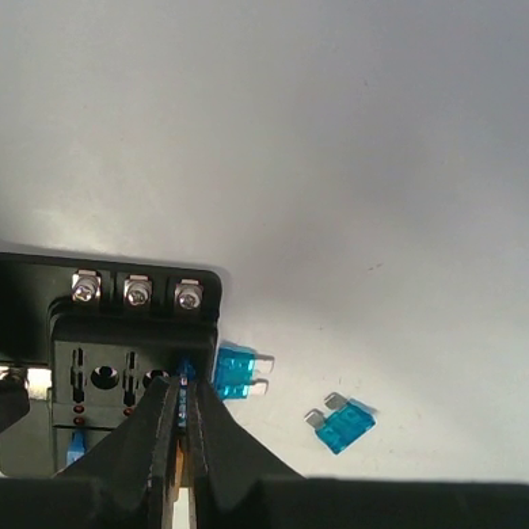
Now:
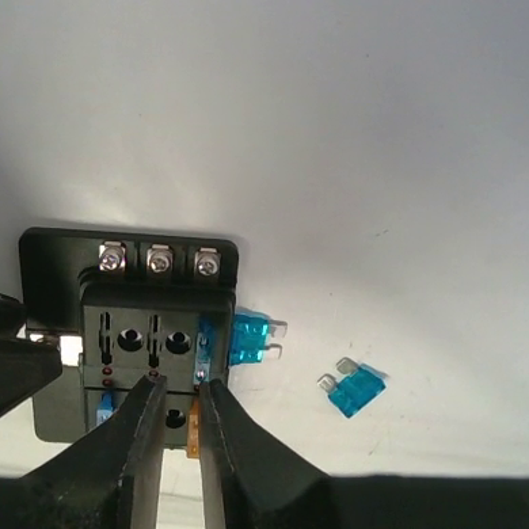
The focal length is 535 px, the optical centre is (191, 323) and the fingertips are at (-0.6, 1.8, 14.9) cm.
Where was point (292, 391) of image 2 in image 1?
[278, 426]
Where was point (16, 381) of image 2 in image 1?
out of view
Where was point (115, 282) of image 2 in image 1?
[90, 315]
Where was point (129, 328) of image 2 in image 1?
[104, 365]
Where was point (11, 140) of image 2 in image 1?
out of view
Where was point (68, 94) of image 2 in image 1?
[39, 109]
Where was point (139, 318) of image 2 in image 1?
[114, 353]
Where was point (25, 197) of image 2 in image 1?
out of view
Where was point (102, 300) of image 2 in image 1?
[75, 334]
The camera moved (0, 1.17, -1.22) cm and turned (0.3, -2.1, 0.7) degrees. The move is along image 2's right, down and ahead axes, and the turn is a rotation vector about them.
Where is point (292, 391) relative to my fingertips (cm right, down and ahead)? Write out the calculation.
In image 1: (278, 426)
Lens distortion: small
Corrected for the turn = (278, 426) rotated by (-0.3, 2.1, -0.7) degrees = (300, 428)
Disparity in y = 428 - 391 = 37 px
Pixels from centre = 428 - 323 = 105 px
Depth = (focal length × move down - pixels from centre × move ahead) / disparity = (535 × 1.17 - 105 × (-1.22)) / 37 = (625.95 - (-128.1)) / 37 = 754.05 / 37 = 20.4 cm
Right of the camera = (x - centre x) × depth / focal length = (292 - 191) × 20.4 / 535 = 3.9 cm
Down from the camera = (y - centre y) × depth / focal length = (391 - 323) × 20.4 / 535 = 2.6 cm
From the fingertips = (right, down, depth) - fingertips = (3.9, 2.6, 20.4) - (-0.6, 1.8, 14.9) = (4.5, 0.8, 5.5) cm
Would the fingertips close on that exact spot? no
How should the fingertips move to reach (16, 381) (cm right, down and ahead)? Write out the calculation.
In image 1: out of view, so can't triangulate
Estimated depth ≈ 15.8 cm
Right of the camera = (x - centre x) × depth / focal length = (16 - 191) × 15.8 / 535 = -5.2 cm
Down from the camera = (y - centre y) × depth / focal length = (381 - 323) × 15.8 / 535 = 1.7 cm
From the fingertips = (right, down, depth) - fingertips = (-5.2, 1.7, 15.8) - (-0.6, 1.8, 14.9) = (-4.6, -0.1, 0.9) cm
Would the fingertips close on that exact spot? maybe
